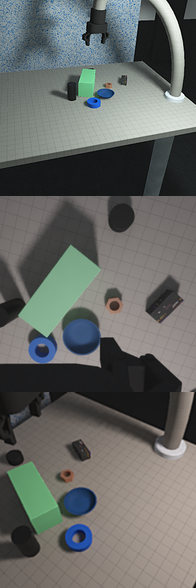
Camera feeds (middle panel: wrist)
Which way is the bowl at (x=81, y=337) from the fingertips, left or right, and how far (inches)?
0.8 in right
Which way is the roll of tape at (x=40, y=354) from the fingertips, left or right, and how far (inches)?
2.9 in left
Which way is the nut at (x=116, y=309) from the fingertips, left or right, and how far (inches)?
3.6 in right
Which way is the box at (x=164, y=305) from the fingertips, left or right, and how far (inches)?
7.2 in right
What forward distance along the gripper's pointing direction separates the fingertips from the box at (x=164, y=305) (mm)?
Approximately 191 mm
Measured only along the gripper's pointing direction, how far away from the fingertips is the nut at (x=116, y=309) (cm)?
Approximately 20.9 cm
